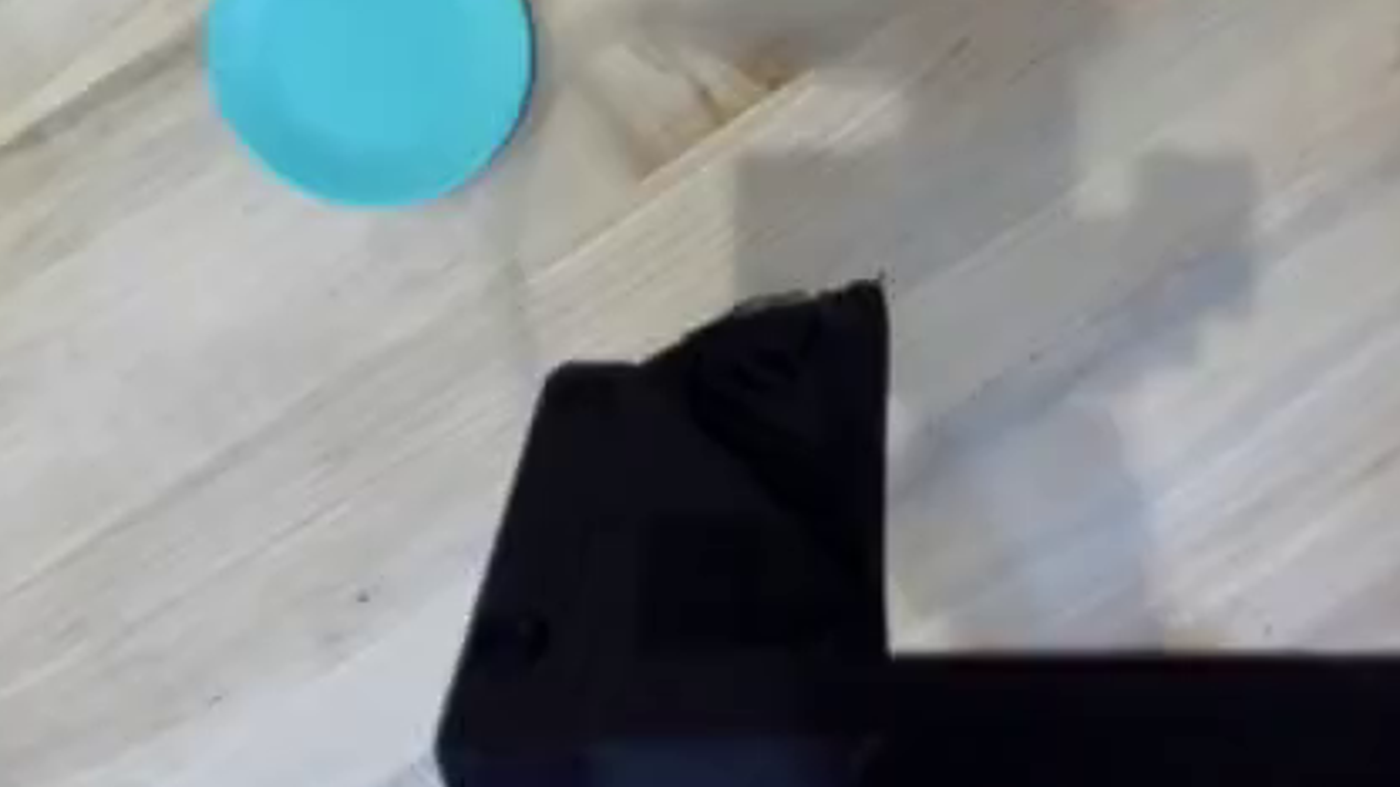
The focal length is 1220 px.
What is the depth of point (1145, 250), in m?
0.469
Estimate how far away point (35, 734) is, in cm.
46.6
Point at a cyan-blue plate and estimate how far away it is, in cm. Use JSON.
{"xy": [368, 15], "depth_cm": 44.6}
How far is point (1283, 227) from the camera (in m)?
0.471
